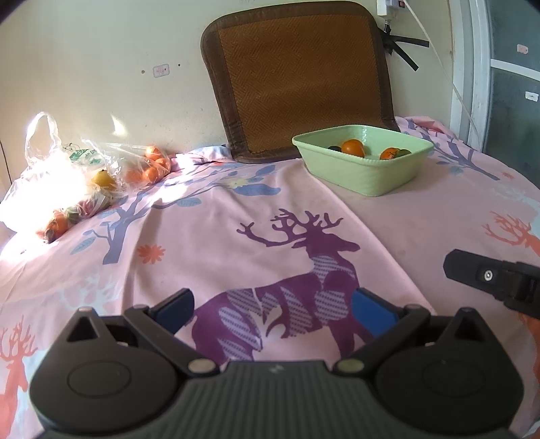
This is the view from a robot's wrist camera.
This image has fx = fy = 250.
Estimate, in the real 3D scene, the distance from pixel [157, 302] to pixel [379, 346]. Tell me briefly.
Straight line: 180 mm.
Range to pixel [157, 302]? Tell me briefly.
188 mm from the camera.
Need depth of pixel [196, 258] from the camera. Tell me briefly.
About 230 mm.
Say which is nearer to the lens: pixel [379, 346] or pixel [292, 300]. Tell me briefly.
It looks like pixel [379, 346] is nearer.
